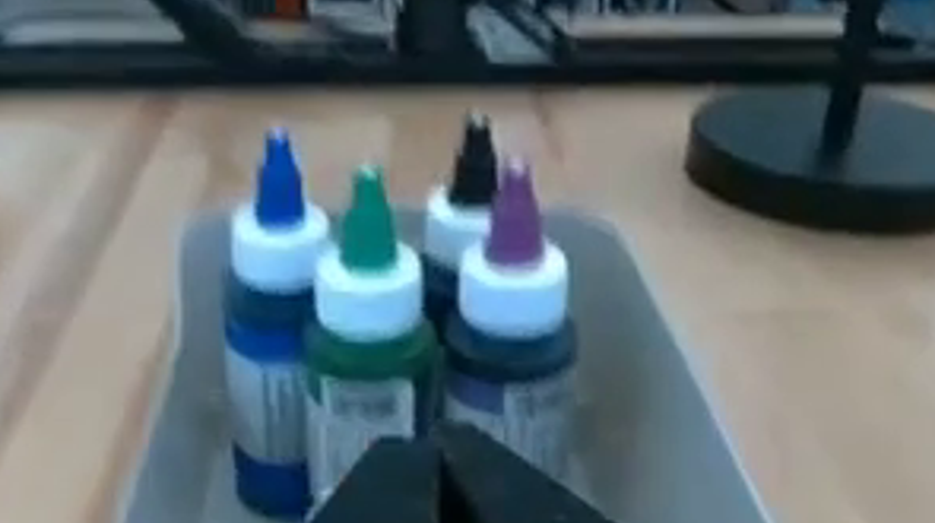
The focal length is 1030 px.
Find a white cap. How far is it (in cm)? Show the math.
Pixel: (511, 296)
Edge pixels: (461, 290), (568, 290)
Span in pixels = 568 - 461 = 107 px
Actual span ~ 2.6 cm
Distance from the camera = focal length * actual span / span in pixels = 1030 * 2.6 / 107 = 25.0 cm
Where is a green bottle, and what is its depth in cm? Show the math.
Pixel: (372, 343)
Edge pixels: (305, 332), (432, 332)
Span in pixels = 432 - 305 = 127 px
Actual span ~ 3.2 cm
Distance from the camera = focal length * actual span / span in pixels = 1030 * 3.2 / 127 = 26.0 cm
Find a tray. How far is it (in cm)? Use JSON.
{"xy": [654, 470], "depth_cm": 26.4}
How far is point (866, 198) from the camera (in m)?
0.48
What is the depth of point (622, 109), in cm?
66.2
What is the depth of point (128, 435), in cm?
36.3
